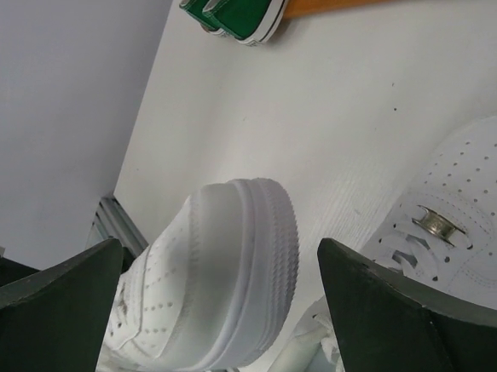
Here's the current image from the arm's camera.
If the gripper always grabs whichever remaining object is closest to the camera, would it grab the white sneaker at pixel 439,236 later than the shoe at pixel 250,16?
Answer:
no
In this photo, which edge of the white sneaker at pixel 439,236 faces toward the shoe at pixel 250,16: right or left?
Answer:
left
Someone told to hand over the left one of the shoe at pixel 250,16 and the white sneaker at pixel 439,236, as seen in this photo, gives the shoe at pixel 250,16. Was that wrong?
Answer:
no
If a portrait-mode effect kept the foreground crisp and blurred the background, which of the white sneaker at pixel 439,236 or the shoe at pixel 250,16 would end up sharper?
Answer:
the white sneaker
